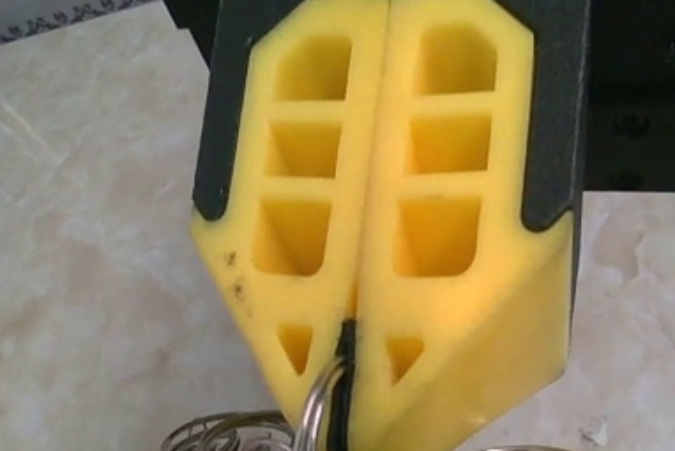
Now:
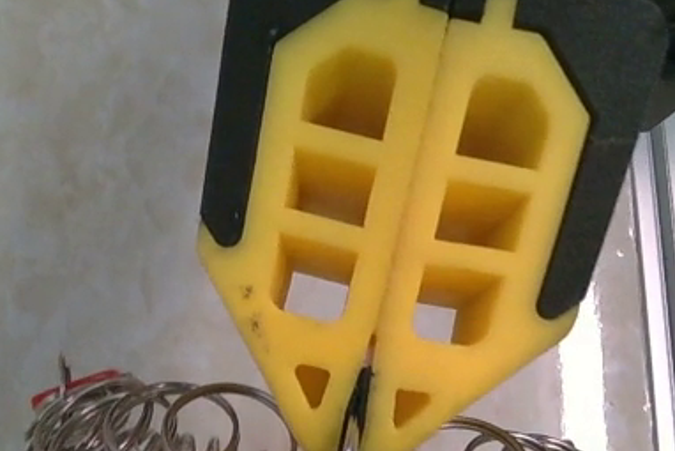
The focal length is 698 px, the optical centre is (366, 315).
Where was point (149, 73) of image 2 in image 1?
hidden
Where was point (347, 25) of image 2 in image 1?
moved
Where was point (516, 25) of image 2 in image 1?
moved
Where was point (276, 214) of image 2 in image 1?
moved
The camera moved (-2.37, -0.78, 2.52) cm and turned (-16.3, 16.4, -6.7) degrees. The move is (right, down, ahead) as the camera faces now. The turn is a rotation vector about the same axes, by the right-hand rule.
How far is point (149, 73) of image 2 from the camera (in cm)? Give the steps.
In image 1: hidden, so can't triangulate
Estimated depth ≈ 36.2 cm
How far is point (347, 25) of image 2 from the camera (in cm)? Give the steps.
In image 1: it moved, so can't triangulate
Estimated depth ≈ 8.2 cm
